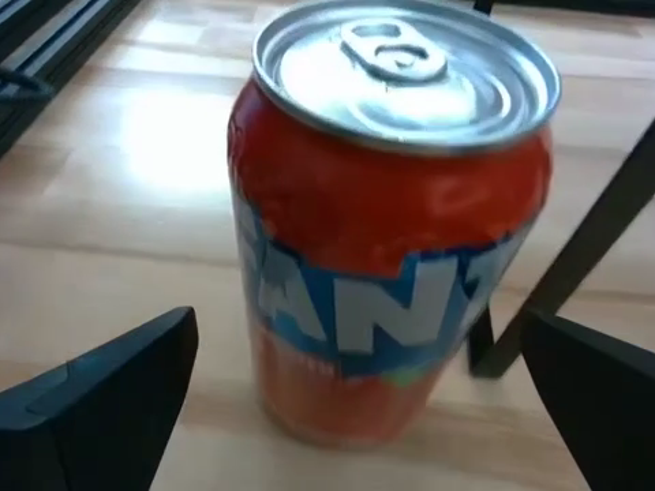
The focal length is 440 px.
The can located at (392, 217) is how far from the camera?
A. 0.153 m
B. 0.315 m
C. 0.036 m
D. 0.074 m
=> D
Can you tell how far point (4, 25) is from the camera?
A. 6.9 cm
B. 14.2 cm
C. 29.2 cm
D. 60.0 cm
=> C
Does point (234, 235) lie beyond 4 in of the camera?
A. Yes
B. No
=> A
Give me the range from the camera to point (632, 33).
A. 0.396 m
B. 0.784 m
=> A
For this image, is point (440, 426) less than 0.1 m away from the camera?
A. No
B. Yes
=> A
